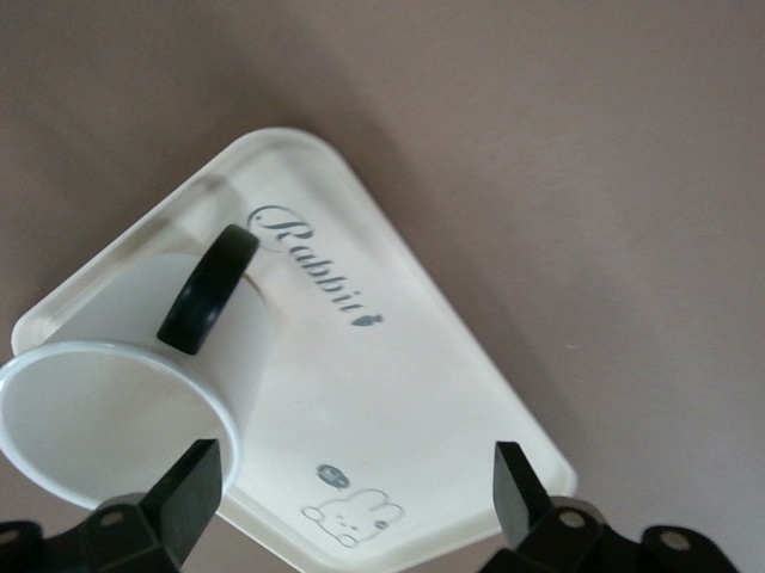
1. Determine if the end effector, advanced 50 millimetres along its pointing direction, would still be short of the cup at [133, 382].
yep
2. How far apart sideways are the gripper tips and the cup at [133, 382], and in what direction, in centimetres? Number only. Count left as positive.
11.6
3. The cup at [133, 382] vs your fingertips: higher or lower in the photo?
higher
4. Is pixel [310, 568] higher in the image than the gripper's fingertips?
nope
